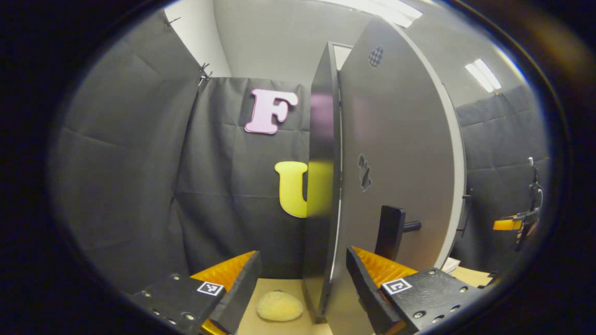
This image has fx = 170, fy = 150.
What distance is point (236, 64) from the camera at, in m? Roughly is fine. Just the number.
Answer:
2.04
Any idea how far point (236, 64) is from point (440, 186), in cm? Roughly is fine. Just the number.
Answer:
295
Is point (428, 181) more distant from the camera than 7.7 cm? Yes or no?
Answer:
Yes.
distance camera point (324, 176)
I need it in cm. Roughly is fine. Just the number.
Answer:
44
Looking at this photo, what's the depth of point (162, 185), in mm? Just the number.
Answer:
584
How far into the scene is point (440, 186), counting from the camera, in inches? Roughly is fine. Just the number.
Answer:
5
